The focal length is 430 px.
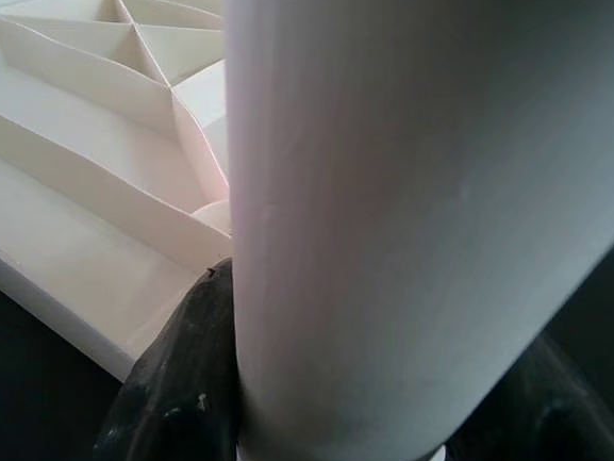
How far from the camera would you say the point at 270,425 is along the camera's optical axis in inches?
2.47

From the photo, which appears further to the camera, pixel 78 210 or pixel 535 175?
pixel 78 210

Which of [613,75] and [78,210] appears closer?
[613,75]

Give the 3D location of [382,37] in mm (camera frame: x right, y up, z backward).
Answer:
(7, 19, -42)

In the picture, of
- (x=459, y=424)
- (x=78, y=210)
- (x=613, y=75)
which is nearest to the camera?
(x=613, y=75)

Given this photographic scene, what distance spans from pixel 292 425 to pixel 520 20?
0.181 feet

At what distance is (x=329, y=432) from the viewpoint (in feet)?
0.192

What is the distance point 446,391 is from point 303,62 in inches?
1.73

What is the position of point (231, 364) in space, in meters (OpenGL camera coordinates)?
(-0.011, -0.020, -0.063)

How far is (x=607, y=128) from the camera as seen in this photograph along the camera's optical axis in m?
0.045

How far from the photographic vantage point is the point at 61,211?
0.648 feet

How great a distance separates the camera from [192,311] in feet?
0.220

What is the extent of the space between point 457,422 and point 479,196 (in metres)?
0.034

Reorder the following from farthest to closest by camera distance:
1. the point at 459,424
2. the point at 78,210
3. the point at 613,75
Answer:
1. the point at 78,210
2. the point at 459,424
3. the point at 613,75

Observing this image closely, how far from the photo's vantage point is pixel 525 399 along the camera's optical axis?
0.190 ft

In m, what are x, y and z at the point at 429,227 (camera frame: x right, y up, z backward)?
(0.014, 0.000, -0.051)

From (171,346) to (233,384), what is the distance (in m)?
0.011

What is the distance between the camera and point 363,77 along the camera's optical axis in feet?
0.146

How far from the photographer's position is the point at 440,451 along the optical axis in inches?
2.59

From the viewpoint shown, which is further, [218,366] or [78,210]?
[78,210]

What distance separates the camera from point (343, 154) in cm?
4.9

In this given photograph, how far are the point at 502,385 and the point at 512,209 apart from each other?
0.025 meters

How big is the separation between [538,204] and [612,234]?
0.051ft
